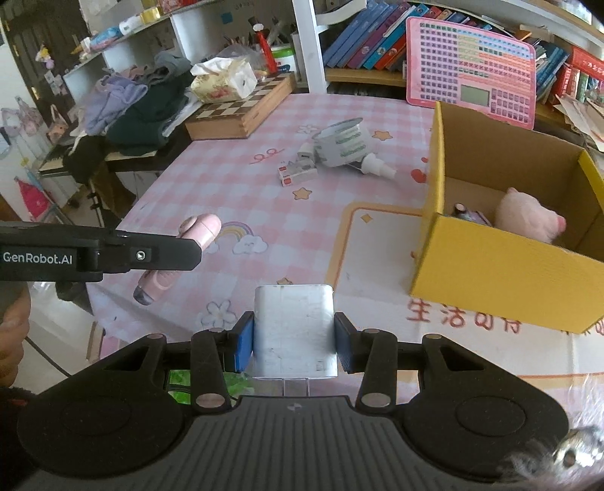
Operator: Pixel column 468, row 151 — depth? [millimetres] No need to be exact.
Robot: Pixel column 468, row 151 sits about 314 millimetres away.
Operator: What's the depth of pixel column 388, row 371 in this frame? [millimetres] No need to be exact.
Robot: About 70 millimetres from the camera.
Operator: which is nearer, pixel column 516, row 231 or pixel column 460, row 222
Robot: Looks like pixel column 460, row 222.
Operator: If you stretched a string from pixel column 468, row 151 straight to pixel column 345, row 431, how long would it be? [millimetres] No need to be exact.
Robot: Somewhere around 394 millimetres.
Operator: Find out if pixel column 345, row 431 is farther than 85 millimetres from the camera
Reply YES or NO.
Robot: NO
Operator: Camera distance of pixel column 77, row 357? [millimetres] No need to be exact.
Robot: 1084 millimetres.
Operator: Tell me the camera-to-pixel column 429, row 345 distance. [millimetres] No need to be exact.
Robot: Somewhere near 82 millimetres.
